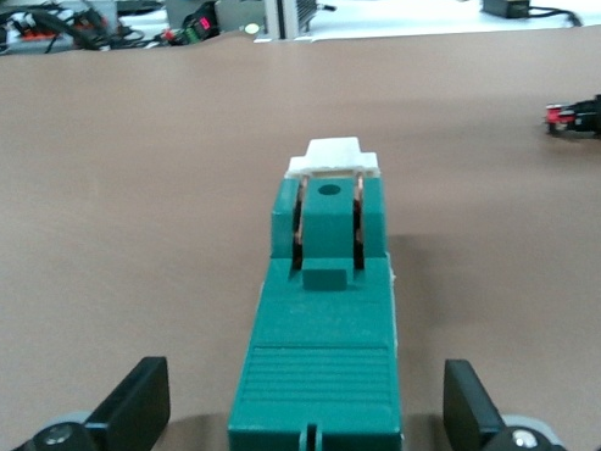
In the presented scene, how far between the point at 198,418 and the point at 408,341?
0.078 m

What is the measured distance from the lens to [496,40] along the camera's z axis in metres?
0.593

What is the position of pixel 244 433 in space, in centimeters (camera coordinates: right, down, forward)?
(-1.3, 5.0, 11.8)

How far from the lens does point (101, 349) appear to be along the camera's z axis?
0.187 m

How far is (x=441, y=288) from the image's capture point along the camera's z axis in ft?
0.651

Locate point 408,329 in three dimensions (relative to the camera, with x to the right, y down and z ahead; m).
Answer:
(0.042, 0.040, 0.180)

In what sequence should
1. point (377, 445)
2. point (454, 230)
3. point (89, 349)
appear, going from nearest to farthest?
point (377, 445) → point (89, 349) → point (454, 230)

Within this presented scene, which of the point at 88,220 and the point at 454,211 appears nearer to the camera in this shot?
the point at 454,211

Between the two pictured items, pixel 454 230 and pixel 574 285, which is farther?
pixel 454 230

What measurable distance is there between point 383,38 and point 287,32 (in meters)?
0.134

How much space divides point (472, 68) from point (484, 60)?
0.133ft

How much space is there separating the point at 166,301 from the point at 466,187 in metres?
0.175

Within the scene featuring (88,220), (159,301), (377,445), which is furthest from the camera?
(88,220)

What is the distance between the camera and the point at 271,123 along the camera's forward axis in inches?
15.15

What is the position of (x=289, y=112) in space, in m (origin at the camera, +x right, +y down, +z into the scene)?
(-0.009, -0.096, 0.402)

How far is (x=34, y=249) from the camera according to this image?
0.251 meters

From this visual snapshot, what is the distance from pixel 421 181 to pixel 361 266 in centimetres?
13.2

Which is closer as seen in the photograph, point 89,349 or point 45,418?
point 45,418

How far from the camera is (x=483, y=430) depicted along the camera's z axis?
112 mm

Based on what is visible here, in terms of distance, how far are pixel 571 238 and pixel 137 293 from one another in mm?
204

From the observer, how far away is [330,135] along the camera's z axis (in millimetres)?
352

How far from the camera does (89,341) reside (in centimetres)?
19.0

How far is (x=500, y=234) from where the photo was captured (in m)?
0.227
